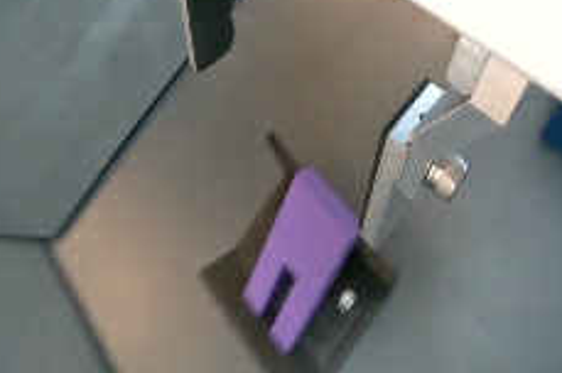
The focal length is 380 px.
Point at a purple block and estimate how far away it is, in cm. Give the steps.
Pixel: (312, 234)
Edge pixels: (266, 246), (334, 276)
Size in pixels = sqrt((334 - 266)^2 + (276 - 246)^2) = 74 px
Actual size ≈ 5.7 cm
Distance = focal length * actual size / size in pixels = 380 * 5.7 / 74 = 29.3 cm
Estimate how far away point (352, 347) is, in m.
0.31
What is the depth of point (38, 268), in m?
0.39
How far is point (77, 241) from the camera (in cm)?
40.5
